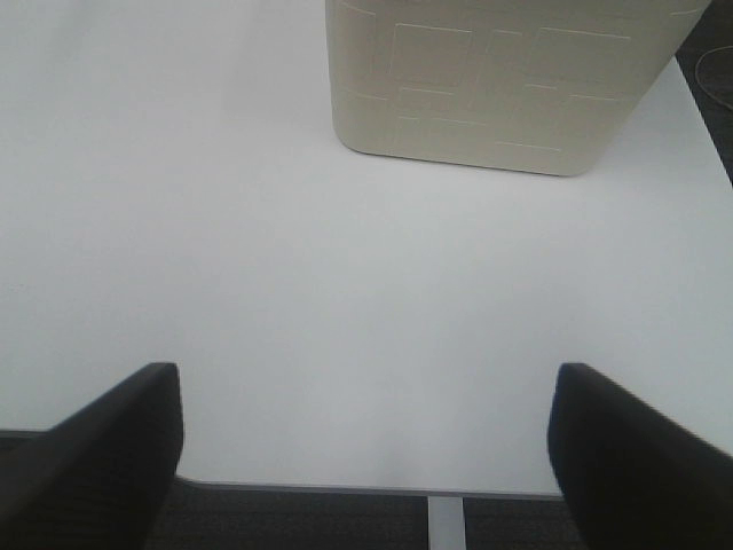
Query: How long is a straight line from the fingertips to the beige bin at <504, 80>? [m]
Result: 0.313 m.
